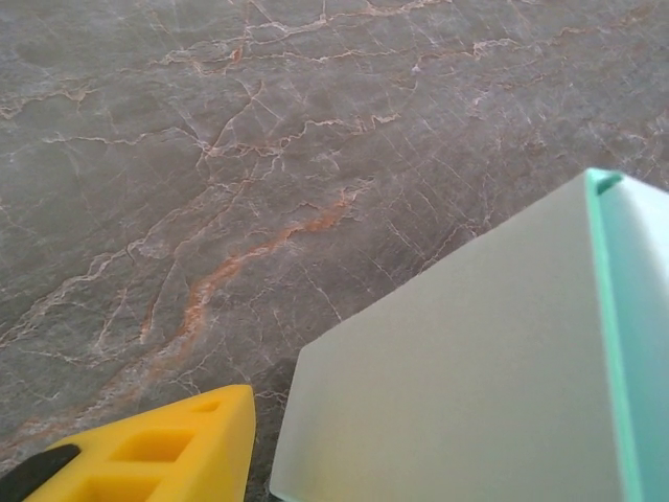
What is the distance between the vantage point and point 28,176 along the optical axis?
0.143 meters

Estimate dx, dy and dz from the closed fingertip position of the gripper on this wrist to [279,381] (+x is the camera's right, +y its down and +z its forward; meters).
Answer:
(-0.019, 0.011, 0.051)

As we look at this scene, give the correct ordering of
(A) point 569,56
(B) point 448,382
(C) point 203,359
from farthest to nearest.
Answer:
(A) point 569,56 → (C) point 203,359 → (B) point 448,382

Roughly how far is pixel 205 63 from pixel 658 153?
27.8 cm

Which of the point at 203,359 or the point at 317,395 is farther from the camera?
the point at 203,359

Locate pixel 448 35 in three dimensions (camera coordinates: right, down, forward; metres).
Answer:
(0.070, -0.127, 0.240)

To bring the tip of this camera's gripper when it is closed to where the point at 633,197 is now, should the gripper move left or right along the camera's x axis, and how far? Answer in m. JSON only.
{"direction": "right", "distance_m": 0.036}

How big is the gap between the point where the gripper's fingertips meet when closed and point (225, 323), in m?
0.065

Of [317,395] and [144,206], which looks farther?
[144,206]

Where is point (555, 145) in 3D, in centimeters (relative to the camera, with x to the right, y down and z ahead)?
(12.9, -6.1, 23.3)

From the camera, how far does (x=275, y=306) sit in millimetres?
153

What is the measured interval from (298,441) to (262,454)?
0.101 feet

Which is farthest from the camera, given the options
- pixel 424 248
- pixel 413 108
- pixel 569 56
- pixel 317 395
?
pixel 569 56

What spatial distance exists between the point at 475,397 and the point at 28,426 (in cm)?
12.8

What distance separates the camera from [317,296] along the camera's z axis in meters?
0.159

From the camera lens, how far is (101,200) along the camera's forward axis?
148 mm

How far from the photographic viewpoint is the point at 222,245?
15.5cm

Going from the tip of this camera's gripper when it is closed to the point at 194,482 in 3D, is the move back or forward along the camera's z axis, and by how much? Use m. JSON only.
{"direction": "back", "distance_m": 0.038}

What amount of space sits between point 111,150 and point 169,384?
0.296 feet

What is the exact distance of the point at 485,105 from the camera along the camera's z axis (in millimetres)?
227

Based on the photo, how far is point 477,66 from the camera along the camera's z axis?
0.778 feet

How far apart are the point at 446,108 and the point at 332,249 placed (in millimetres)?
108

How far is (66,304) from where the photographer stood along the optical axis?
133 millimetres

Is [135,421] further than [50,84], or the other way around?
[50,84]

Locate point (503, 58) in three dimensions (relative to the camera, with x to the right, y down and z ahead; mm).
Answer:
(105, -118, 247)

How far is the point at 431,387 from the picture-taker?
2.70 inches

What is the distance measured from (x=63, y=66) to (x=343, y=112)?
11.7cm
